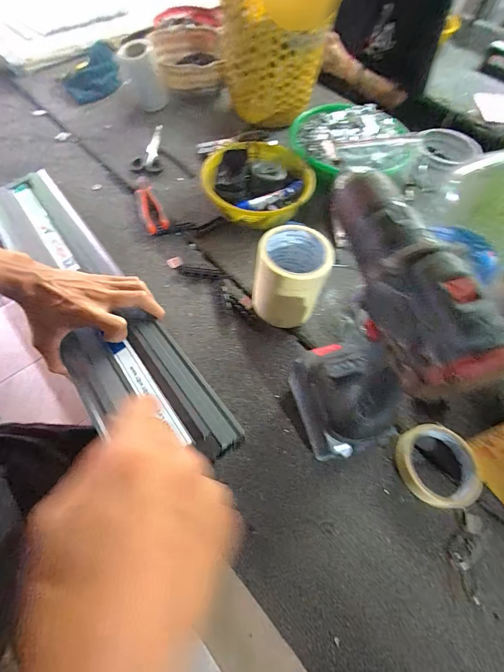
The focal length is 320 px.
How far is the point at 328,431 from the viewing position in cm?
31.9

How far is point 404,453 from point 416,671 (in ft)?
0.663

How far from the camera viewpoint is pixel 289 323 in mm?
477

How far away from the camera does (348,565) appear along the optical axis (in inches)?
13.80

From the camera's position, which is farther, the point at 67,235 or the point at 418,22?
the point at 418,22

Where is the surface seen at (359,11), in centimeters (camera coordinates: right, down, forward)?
(25.3, -76.2, 74.4)

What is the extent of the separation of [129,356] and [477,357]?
13.13 inches

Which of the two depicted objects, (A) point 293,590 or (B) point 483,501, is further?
(B) point 483,501

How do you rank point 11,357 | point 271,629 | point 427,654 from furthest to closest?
point 11,357
point 271,629
point 427,654

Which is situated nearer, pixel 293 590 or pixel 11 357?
pixel 293 590

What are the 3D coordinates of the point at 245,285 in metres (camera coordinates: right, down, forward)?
(-0.011, -0.084, 0.531)

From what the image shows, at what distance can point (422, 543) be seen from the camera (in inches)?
14.11

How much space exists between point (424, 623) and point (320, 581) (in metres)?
0.109

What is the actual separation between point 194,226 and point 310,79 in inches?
17.78

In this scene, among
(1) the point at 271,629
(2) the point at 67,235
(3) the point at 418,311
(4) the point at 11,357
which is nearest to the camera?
(3) the point at 418,311

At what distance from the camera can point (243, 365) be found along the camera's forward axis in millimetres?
460

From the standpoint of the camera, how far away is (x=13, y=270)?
351 millimetres

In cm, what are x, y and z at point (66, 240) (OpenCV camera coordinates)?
(-28.5, -14.7, 48.9)

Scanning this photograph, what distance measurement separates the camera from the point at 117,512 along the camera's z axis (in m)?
0.130

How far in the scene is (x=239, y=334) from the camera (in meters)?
0.483

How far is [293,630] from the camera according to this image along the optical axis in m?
0.323

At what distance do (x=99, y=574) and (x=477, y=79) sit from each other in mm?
1821

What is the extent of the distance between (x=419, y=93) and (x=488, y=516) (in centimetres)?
121.2
